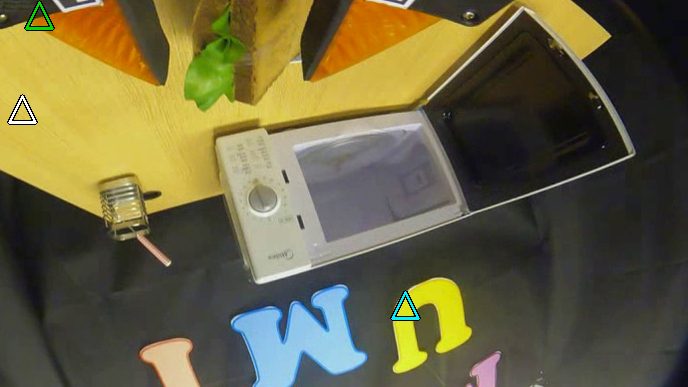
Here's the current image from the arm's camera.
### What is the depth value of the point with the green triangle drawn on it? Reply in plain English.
The camera sees the point with the green triangle drawn on it at a depth of 4.5cm.

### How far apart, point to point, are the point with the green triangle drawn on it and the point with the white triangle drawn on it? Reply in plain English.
The distance from the point with the green triangle drawn on it to the point with the white triangle drawn on it is 24.1cm.

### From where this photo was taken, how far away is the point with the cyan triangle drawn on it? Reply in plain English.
The estimated depth of the point with the cyan triangle drawn on it from the camera is 94.8cm.

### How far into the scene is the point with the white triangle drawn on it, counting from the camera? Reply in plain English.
The picture puts the point with the white triangle drawn on it at a depth of 17.5cm.

